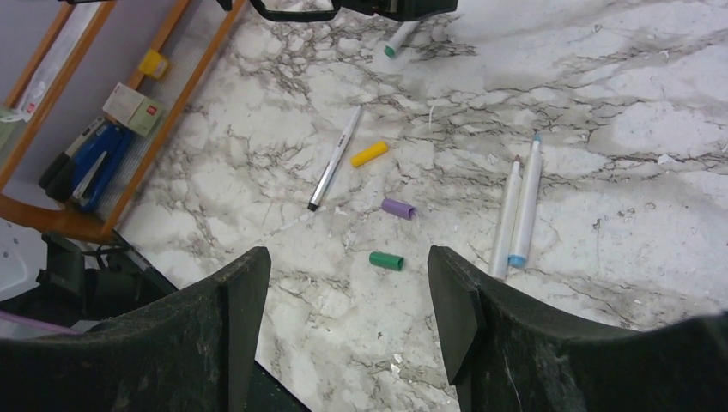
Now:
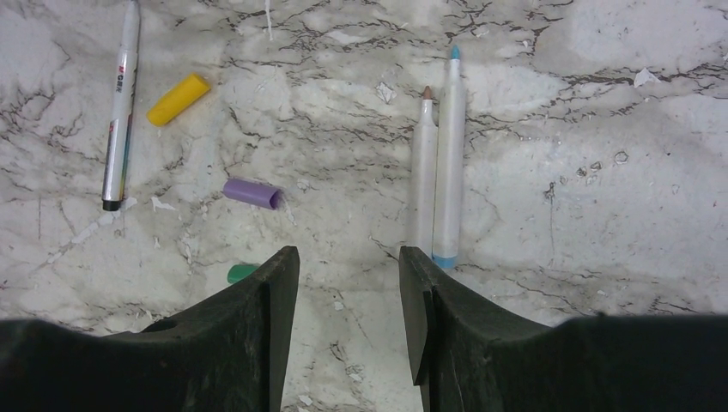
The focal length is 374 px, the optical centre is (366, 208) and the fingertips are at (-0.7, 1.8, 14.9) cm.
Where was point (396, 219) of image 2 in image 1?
[487, 233]
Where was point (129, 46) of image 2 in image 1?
[350, 126]
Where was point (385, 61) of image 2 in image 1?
[494, 142]
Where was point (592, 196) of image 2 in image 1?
[629, 230]
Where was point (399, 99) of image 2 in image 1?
[499, 163]
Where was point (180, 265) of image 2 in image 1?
[339, 250]
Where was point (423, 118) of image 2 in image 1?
[512, 171]
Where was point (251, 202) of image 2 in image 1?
[395, 214]
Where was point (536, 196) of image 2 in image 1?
[586, 226]
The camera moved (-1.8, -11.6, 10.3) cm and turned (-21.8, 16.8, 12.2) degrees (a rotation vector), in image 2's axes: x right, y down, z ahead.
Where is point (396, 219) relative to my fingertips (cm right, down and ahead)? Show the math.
Match in image 1: (487, 233)
Lens distortion: small
With the camera's turn undone = (487, 233) rotated by (21.8, -16.8, -12.2) degrees = (363, 74)
Disparity in y = 74 − 219 = -145 px
Pixels from centre = 74 − 208 = -134 px
Depth = (focal length × move down − pixels from centre × move ahead) ÷ disparity = (374 × (-11.6) − (-134) × 10.3) ÷ (-145) = (-4338.4 − (-1380.2)) ÷ (-145) = -2958.2 ÷ (-145) = 20.4 cm
Right of the camera = (x − centre x) × depth ÷ focal length = (396 − 366) × 20.4 ÷ 374 = 1.6 cm
Down from the camera = (y − centre y) × depth ÷ focal length = (219 − 208) × 20.4 ÷ 374 = 0.6 cm
From the fingertips = (right, down, depth) − fingertips = (1.6, 0.6, 20.4) − (-0.7, 1.8, 14.9) = (2.3, -1.2, 5.5) cm
Would closing now pinch that exact spot? no
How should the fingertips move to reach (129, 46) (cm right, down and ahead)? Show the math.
Match in image 1: (350, 126)
Lens distortion: small
With the camera's turn undone = (350, 126) rotated by (21.8, -16.8, -12.2) degrees = (181, -38)
Disparity in y = -38 − 46 = -84 px
Pixels from centre = -38 − 208 = -246 px
Depth = (focal length × move down − pixels from centre × move ahead) ÷ disparity = (374 × (-11.6) − (-246) × 10.3) ÷ (-84) = (-4338.4 − (-2533.8)) ÷ (-84) = -1804.6 ÷ (-84) = 21.5 cm
Right of the camera ≈ -13.9 cm
Down from the camera ≈ -9.5 cm
From the fingertips = (right, down, depth) − fingertips = (-13.9, -9.5, 21.5) − (-0.7, 1.8, 14.9) = (-13.2, -11.3, 6.6) cm
Would closing now pinch that exact spot? no
